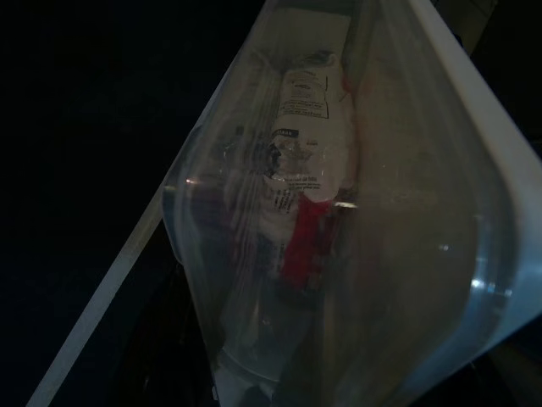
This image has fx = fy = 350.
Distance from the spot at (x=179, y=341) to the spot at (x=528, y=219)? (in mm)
The distance is about 101 millimeters.
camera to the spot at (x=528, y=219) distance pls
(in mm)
That's 98 millimeters.
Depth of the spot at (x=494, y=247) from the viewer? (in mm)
Somewhere near 102 millimeters.
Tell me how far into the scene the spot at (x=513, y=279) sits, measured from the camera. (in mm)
About 98 millimeters.
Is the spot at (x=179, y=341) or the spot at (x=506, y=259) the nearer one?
The spot at (x=179, y=341) is the nearer one.
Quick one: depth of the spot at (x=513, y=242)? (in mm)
Maybe 98 millimeters.
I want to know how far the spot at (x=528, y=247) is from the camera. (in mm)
Roughly 97 millimeters.
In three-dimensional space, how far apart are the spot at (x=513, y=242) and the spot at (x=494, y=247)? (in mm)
Estimated: 5 millimeters.
